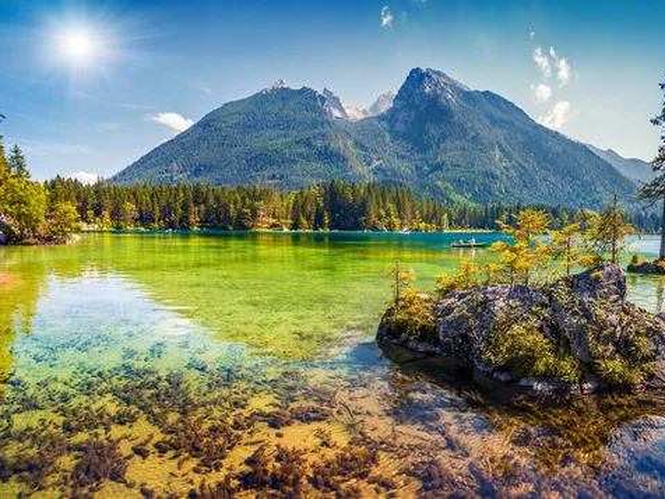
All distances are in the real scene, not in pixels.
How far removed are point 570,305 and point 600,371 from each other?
2450mm

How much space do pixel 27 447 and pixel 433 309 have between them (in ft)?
49.7

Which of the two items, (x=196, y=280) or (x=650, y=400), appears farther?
(x=196, y=280)

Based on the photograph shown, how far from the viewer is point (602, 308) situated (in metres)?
13.5

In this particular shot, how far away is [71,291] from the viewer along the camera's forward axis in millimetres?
28878

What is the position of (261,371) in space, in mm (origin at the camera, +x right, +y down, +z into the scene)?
(-2726, 4677, 13949)

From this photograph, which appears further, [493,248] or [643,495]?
[493,248]

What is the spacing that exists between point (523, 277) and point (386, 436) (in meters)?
12.3

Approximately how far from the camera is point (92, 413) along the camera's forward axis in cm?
1067

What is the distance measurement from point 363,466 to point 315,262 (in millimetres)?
44447

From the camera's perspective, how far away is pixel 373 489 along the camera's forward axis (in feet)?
25.0

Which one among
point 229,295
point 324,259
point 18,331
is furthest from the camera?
point 324,259

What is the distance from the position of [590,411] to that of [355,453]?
7458mm

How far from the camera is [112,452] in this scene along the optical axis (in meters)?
8.76

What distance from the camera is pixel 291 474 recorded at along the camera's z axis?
8010 mm

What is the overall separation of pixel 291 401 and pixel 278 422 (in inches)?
50.9

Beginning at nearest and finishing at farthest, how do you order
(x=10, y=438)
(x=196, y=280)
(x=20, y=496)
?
(x=20, y=496)
(x=10, y=438)
(x=196, y=280)

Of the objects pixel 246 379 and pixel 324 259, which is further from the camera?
pixel 324 259

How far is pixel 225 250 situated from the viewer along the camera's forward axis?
70679 millimetres

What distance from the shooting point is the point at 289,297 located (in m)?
28.2

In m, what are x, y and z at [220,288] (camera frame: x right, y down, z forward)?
(-9.76, 3.40, 31.35)

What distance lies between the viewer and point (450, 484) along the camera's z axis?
7.82 meters

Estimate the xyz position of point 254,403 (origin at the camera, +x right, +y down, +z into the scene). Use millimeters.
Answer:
(-2442, 4821, 11374)
